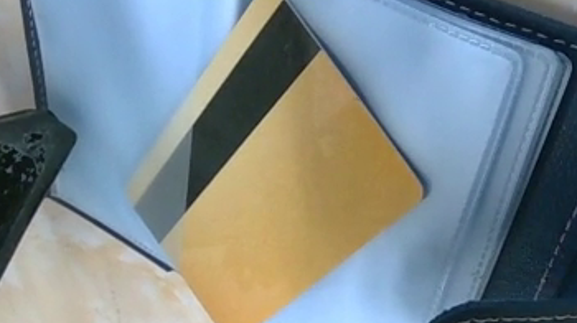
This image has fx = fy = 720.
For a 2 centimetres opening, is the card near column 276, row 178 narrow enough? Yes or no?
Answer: No.
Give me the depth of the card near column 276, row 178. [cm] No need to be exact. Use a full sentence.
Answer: The camera is separated from the card near column 276, row 178 by 17 centimetres.
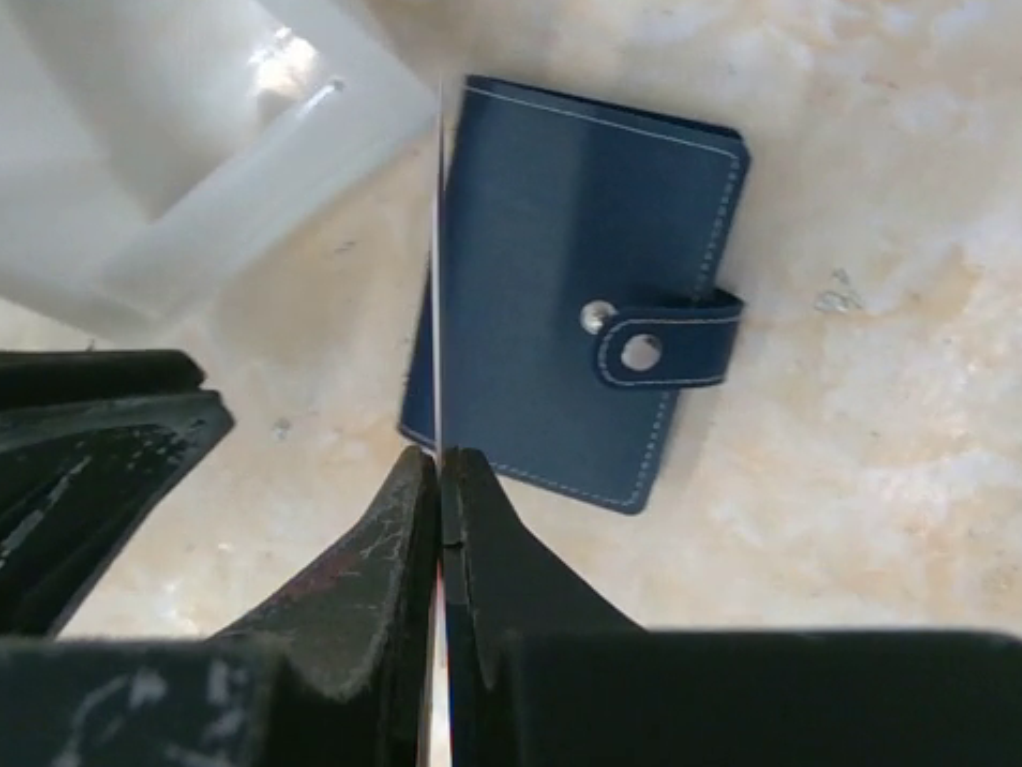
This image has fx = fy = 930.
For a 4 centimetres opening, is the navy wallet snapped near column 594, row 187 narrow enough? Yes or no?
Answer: No.
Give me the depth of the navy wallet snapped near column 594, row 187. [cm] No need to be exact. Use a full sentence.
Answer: The camera is separated from the navy wallet snapped near column 594, row 187 by 24 centimetres.
